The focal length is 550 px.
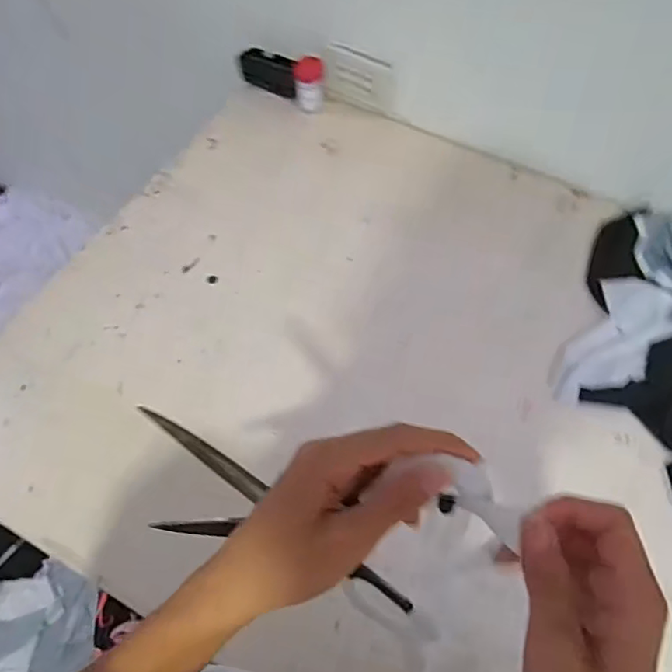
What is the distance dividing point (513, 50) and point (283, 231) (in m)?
0.607

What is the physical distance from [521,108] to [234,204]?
0.616m

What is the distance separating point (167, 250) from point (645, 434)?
66.6 cm

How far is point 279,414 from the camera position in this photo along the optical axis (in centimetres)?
65.4

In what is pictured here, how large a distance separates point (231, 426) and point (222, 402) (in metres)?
0.035

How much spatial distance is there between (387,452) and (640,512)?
460 millimetres

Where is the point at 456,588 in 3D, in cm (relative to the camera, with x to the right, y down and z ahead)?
(12.0, 25.1, 51.7)

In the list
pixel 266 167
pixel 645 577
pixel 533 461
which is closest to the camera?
pixel 645 577

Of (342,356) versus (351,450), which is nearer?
(351,450)

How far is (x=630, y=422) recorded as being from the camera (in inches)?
25.75

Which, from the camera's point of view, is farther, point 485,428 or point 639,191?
point 639,191

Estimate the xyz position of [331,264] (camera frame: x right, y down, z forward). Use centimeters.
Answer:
(-0.6, -9.5, 79.1)

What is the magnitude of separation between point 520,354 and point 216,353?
38.9 cm

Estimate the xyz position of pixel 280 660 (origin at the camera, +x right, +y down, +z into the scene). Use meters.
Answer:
(-0.055, 0.320, 0.502)

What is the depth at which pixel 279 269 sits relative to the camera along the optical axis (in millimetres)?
787

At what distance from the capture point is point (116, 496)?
1.949ft

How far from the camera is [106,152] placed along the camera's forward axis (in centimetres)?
178.9

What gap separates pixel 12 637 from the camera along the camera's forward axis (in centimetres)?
117.7

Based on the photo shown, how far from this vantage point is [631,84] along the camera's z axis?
1.024m

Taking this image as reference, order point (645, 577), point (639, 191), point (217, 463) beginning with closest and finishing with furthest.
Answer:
1. point (645, 577)
2. point (217, 463)
3. point (639, 191)

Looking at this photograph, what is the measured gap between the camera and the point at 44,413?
2.144ft

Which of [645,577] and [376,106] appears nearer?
[645,577]

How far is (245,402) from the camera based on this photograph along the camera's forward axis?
664 mm
